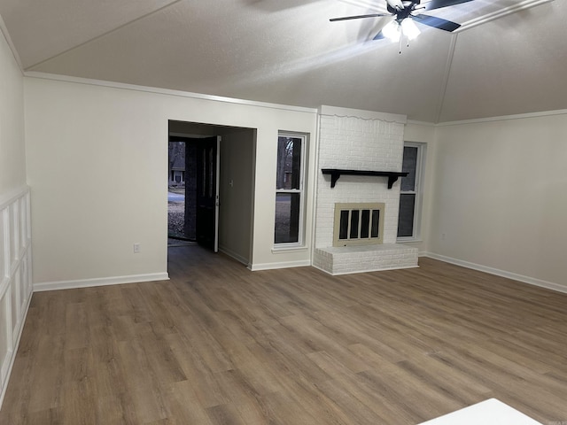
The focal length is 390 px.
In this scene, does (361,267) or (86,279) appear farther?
(361,267)

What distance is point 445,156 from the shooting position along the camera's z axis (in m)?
6.52

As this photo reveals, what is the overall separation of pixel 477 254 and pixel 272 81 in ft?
13.2

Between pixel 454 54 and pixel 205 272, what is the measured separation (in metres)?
4.10

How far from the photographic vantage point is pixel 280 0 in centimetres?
335

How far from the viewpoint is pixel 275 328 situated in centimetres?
349

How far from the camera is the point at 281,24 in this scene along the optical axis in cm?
369

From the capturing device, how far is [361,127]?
19.2ft

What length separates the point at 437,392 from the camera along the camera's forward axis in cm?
256

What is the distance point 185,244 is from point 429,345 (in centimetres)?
480

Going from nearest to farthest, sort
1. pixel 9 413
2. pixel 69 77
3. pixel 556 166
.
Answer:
pixel 9 413
pixel 69 77
pixel 556 166

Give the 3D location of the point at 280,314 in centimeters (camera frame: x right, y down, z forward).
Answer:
(-3, 99, 383)

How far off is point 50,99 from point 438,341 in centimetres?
442

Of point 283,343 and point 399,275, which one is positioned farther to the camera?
point 399,275

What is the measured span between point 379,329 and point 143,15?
3.39 metres

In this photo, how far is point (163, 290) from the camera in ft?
14.4

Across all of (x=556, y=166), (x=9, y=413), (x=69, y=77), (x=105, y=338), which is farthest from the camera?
(x=556, y=166)

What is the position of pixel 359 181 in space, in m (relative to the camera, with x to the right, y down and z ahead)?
(1.15, -0.48, 5.98)

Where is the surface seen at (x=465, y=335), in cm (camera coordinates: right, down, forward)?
(162, 109, 351)

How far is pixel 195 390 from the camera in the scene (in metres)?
2.48

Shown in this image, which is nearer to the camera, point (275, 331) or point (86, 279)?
point (275, 331)

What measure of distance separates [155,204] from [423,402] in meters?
3.53

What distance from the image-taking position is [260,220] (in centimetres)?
543
